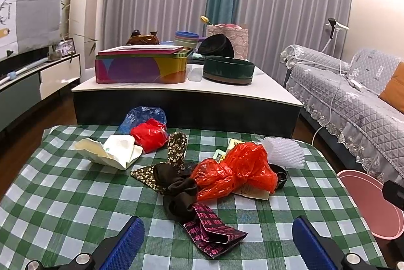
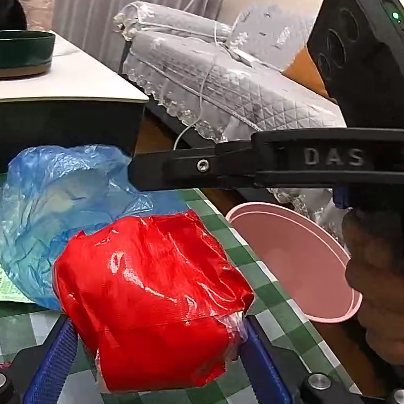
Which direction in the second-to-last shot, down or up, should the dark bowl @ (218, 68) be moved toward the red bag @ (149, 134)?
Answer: down
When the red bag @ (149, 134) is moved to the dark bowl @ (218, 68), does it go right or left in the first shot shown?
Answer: right
